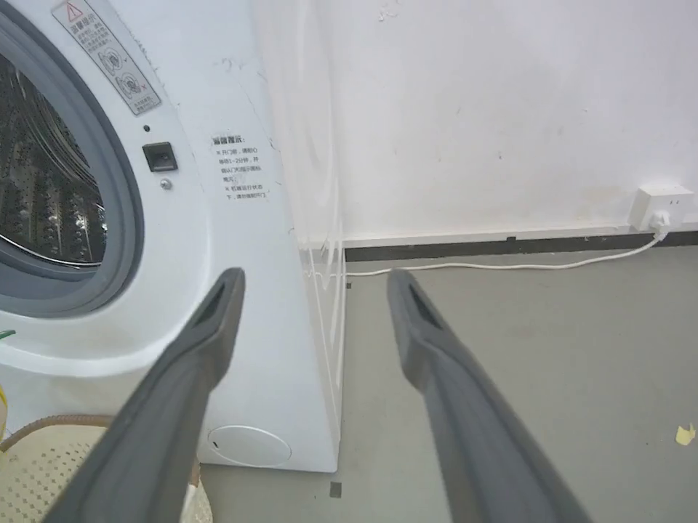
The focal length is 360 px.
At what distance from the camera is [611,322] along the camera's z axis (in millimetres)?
722

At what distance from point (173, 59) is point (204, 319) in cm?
19.4

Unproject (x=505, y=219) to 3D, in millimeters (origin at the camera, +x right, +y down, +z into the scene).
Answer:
(353, -98, 857)

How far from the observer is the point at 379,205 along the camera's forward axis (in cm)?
84.5

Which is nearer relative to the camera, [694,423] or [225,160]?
[225,160]

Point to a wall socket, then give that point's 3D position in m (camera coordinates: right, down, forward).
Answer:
[664,203], at (0.665, -0.123, 0.812)

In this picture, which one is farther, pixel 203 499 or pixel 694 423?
pixel 694 423

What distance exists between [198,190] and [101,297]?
0.603ft

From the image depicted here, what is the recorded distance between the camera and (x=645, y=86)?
2.313 feet

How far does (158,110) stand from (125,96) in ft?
0.084

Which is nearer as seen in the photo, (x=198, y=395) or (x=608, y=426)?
(x=198, y=395)

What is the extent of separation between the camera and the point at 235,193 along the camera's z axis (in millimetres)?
252

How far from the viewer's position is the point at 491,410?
0.231 ft

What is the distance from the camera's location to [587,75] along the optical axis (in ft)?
2.269

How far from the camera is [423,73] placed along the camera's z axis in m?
0.689

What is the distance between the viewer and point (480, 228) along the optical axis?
0.872 meters

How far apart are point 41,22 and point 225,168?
0.511 feet

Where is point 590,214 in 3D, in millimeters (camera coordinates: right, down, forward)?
(533, -105, 848)
